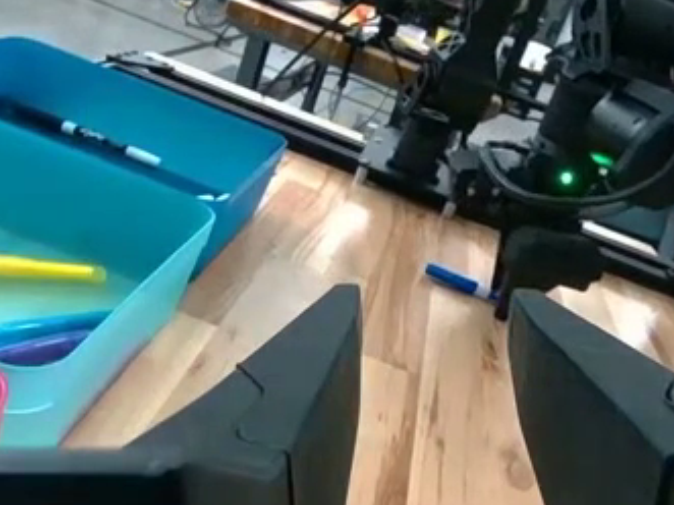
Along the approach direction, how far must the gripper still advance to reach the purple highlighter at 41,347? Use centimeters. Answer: ~18.4 cm.
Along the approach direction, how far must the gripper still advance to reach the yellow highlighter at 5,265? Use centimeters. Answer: ~23.9 cm.
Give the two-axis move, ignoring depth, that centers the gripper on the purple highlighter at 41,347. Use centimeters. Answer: 18.2 cm to the left, 12.0 cm down.
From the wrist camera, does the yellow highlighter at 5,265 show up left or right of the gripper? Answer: Left.
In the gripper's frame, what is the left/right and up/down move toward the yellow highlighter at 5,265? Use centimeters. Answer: 22.7 cm to the left, 10.1 cm down.
